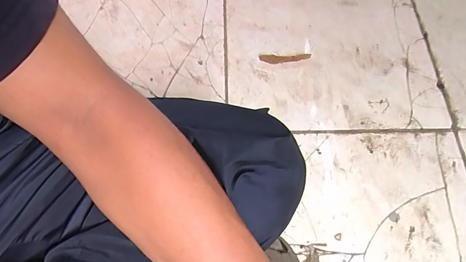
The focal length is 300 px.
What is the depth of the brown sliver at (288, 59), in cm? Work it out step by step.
Edges: (259, 58), (310, 57)
Actual span ~ 9.6 cm
Apparent span = sqrt((310 - 259)**2 + (58 - 57)**2) = 51 px
Distance = focal length * actual span / apparent span = 300 * 9.6 / 51 = 56.5 cm
